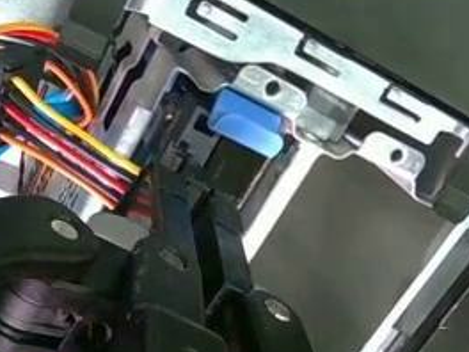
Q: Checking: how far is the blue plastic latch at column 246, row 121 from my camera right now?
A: 15.5 centimetres
